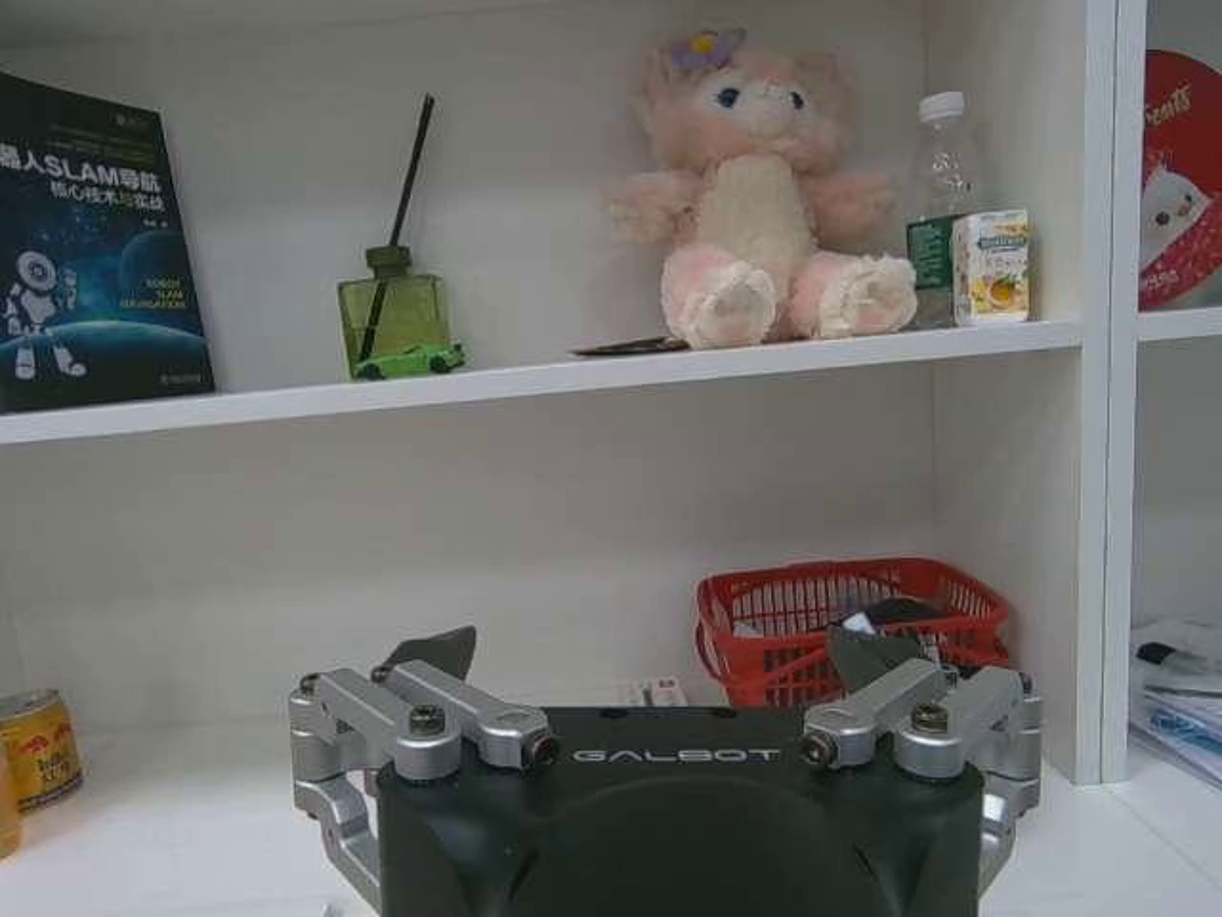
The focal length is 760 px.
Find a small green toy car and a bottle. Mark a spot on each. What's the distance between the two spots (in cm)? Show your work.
Small green toy car: at (417, 362), depth ≈ 55.9 cm
Bottle: at (944, 186), depth ≈ 57.6 cm
Offset in the image plane ≈ 42.3 cm
Depth offset = 57.6 − 55.9 = 1.7 cm
Distance = √(offset in the image plane² + depth offset²) = √(42.3² + 1.7²) = 42.3 cm
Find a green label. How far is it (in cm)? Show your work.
Pixel: (930, 258)
Edge pixels: (932, 220), (932, 287)
Apparent size = 287 − 220 = 67 px
Physical size ≈ 5.1 cm
Depth = focal length × physical size / apparent size = 760 × 5.1 / 67 = 57.9 cm
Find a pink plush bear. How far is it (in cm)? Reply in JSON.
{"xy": [749, 201], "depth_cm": 59.7}
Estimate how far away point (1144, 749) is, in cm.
59.2
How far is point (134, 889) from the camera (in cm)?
53.9
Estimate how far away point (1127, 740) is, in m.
0.606
